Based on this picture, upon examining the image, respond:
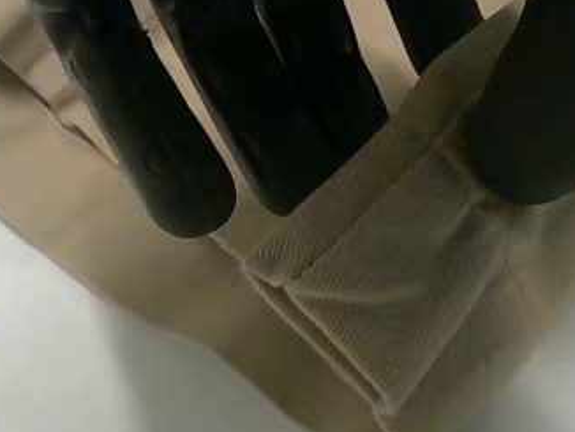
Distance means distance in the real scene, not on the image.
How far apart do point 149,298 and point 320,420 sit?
2.17 inches

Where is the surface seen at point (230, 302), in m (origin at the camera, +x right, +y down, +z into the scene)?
(-0.013, 0.020, 0.163)

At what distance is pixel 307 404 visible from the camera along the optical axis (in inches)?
5.57

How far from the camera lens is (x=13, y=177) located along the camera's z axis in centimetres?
21.9

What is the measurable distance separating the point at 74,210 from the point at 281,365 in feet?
0.28

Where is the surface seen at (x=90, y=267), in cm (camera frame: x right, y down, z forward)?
(-5.0, 1.3, 18.4)

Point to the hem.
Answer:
(390, 290)

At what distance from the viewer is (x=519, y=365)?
0.14 m

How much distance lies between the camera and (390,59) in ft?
0.69

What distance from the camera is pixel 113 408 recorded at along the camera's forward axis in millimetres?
149

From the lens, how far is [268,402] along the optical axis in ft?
0.47

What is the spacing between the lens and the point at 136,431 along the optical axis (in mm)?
145

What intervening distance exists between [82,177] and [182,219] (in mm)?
99

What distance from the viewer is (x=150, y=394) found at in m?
0.15
